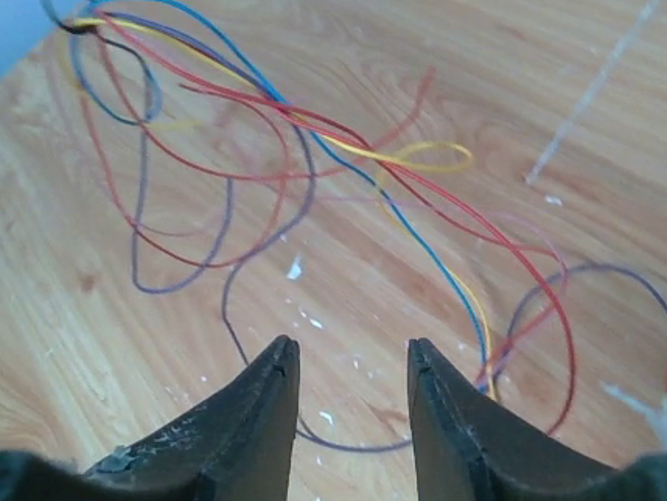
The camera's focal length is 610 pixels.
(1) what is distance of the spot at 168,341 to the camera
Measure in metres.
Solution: 0.396 m
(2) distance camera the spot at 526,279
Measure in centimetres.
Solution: 31.8 cm
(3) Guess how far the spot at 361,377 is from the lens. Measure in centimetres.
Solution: 32.9 cm
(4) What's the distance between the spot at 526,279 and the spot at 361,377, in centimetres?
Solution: 10.3 cm
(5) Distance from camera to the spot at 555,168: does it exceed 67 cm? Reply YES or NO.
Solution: NO
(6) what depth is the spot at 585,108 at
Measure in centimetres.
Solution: 35.4 cm
